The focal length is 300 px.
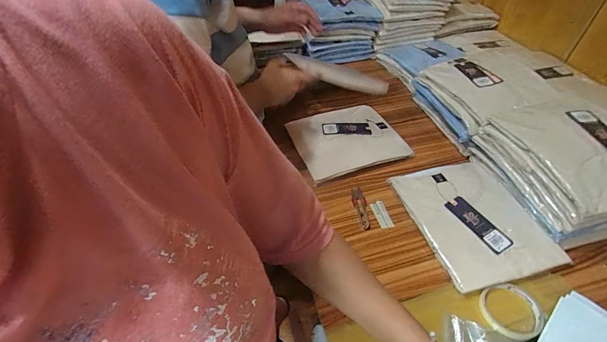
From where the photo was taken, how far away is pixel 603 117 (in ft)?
1.886

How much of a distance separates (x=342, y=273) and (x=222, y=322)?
172 millimetres

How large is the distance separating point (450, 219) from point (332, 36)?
0.700m

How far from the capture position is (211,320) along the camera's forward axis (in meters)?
0.202

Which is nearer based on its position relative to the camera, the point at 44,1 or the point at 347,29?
the point at 44,1

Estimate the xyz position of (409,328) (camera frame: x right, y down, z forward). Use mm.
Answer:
(116, 172, 331)

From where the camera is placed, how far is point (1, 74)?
129mm

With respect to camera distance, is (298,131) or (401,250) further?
(298,131)

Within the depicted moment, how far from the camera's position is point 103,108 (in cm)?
15.4

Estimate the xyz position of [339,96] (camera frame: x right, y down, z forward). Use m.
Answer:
(0.108, -0.220, 0.902)

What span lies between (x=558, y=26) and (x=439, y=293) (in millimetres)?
1134

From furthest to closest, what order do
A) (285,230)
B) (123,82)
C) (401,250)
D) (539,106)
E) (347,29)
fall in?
(347,29) > (539,106) > (401,250) > (285,230) > (123,82)

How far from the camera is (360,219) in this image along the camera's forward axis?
59.8 centimetres

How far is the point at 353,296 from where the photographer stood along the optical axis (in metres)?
0.343

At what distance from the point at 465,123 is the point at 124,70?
27.73 inches

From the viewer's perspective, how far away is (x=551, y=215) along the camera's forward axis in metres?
0.527

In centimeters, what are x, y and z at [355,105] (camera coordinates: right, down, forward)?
(15.1, -19.2, 88.4)

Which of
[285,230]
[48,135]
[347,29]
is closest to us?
[48,135]

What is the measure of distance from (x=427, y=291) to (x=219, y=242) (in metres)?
0.413

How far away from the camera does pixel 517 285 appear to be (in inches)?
19.55

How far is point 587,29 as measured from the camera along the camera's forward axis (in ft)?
2.993

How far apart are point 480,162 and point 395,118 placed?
0.242 m

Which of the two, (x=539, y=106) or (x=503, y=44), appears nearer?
(x=539, y=106)
